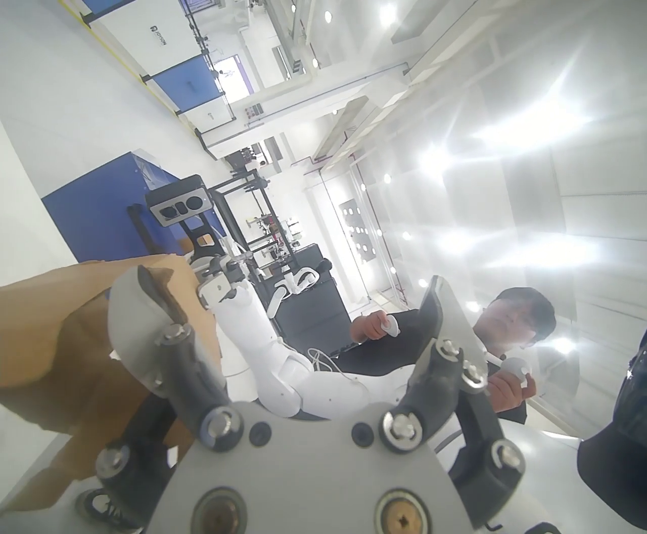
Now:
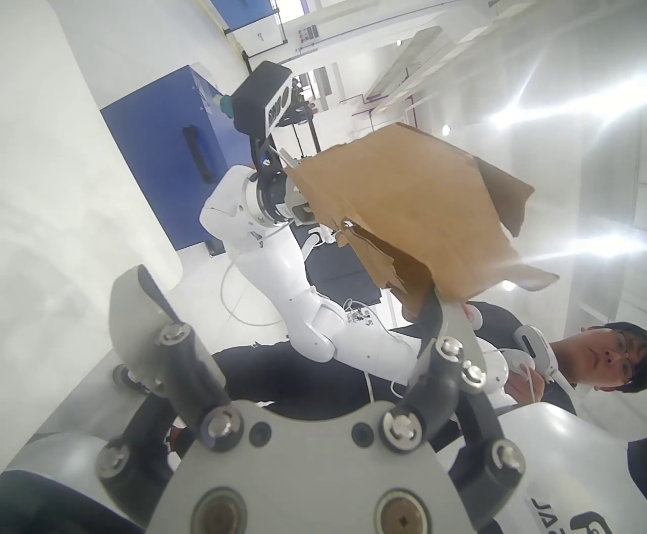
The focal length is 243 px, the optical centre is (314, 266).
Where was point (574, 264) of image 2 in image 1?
[525, 274]
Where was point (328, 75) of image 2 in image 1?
[277, 143]
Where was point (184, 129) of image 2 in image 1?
[128, 207]
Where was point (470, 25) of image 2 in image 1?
[391, 91]
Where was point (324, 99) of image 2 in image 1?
[277, 163]
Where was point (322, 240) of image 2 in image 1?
[289, 292]
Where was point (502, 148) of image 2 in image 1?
[438, 188]
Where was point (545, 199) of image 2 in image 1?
[485, 225]
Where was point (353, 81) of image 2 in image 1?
[300, 146]
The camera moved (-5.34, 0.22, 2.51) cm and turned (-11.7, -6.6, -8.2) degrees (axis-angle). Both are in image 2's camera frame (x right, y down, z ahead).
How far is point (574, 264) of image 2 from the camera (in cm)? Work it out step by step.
Same point in image 1: (525, 274)
Lens distortion: too large to triangulate
Depth ≈ 430.1 cm
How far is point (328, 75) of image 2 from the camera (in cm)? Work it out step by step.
Same point in image 1: (277, 143)
Lens distortion: too large to triangulate
Depth ≈ 623.9 cm
